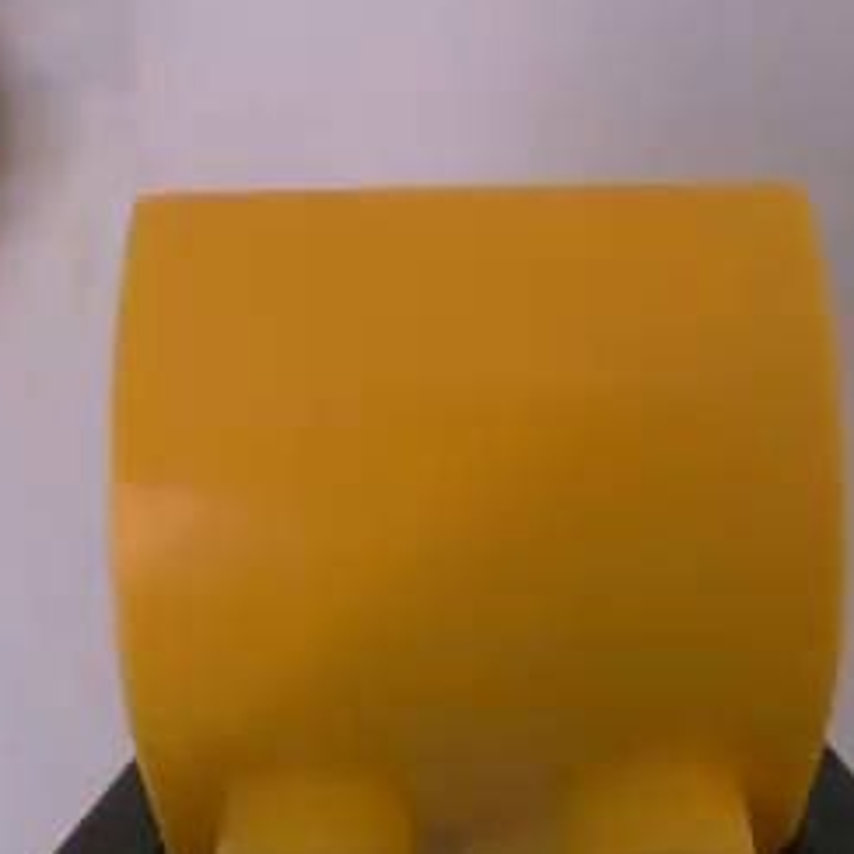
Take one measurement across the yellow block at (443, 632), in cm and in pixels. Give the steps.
Actual size ~ 3.4 cm
Endpoints: (121, 637), (842, 627)
Size in pixels = sqrt((842 - 121)**2 + (637 - 627)**2) = 721 px
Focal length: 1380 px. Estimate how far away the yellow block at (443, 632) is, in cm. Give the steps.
Depth = focal length * actual size / size in pixels = 1380 * 3.4 / 721 = 6.5 cm
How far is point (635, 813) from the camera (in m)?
0.066
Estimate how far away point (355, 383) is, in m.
0.066
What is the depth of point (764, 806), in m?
0.071
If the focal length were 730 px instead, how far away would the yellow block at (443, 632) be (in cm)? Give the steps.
Depth = focal length * actual size / size in pixels = 730 * 3.4 / 721 = 3.4 cm
